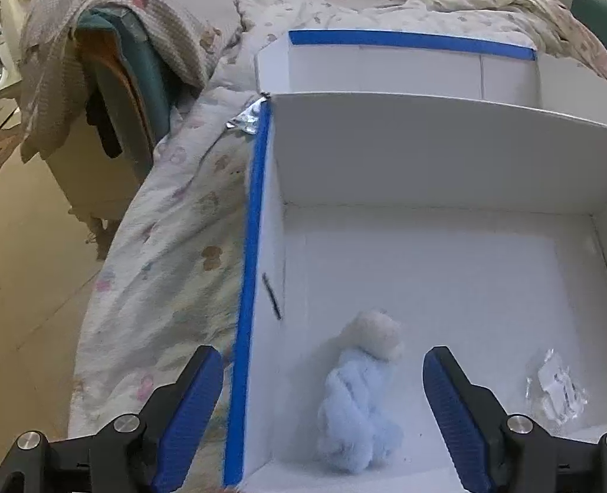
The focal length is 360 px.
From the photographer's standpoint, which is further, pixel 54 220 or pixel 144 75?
pixel 54 220

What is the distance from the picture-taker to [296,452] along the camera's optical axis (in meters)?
0.220

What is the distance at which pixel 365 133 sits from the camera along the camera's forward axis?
0.244 meters

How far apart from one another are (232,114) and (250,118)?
0.090 feet

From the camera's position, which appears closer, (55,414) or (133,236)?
(133,236)

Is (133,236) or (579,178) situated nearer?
(579,178)

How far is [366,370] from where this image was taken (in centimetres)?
19.7

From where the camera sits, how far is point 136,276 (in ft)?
1.009

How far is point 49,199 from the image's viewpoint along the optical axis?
47.17 inches

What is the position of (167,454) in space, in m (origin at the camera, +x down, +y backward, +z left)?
(0.046, -0.067, 0.031)

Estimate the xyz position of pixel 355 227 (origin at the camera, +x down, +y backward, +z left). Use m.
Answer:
(-0.016, -0.310, -0.044)

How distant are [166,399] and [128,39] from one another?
18.37 inches

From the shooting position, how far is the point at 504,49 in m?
0.380

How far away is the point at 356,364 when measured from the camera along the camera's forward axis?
0.655 feet

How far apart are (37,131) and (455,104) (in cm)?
63.9

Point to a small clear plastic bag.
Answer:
(557, 393)

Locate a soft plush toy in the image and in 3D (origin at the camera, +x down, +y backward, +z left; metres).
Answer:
(363, 401), at (0.081, -0.177, -0.031)

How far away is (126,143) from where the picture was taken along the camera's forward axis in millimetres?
507

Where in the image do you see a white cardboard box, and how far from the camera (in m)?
[445,159], 0.260 m

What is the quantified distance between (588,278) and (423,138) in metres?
0.213

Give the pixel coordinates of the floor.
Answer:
(7, 266)
